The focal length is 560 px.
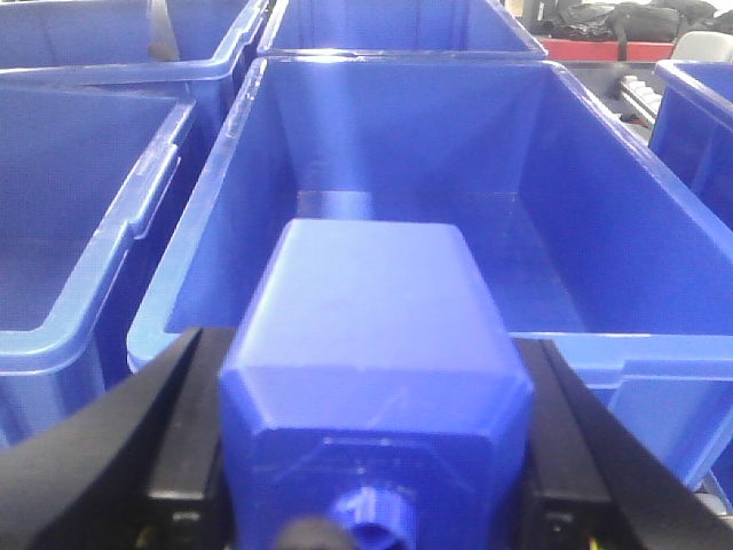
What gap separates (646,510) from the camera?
0.07m

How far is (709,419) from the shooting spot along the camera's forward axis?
0.32 metres

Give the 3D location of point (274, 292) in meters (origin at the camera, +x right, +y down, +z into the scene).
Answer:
(-0.013, 0.007, 0.092)

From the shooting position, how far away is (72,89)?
1.829 feet

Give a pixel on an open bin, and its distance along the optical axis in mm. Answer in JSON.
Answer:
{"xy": [596, 288], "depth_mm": 510}

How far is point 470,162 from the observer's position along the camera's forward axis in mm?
710

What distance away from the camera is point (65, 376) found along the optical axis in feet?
0.99

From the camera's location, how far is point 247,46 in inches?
26.89

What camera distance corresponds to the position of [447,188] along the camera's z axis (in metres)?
0.73

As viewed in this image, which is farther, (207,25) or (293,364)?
(207,25)

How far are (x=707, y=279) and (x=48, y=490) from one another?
401mm

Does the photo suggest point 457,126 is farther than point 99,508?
Yes

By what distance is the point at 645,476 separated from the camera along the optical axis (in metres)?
0.08

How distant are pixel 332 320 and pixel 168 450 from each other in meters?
0.03

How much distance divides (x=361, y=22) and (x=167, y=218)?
2.377ft

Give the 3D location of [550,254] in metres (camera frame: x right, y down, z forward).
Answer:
(0.214, 0.004, 0.616)

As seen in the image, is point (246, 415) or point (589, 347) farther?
point (589, 347)

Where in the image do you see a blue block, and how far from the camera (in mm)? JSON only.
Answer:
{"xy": [372, 379], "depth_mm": 73}

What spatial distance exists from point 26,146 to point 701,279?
1.990ft
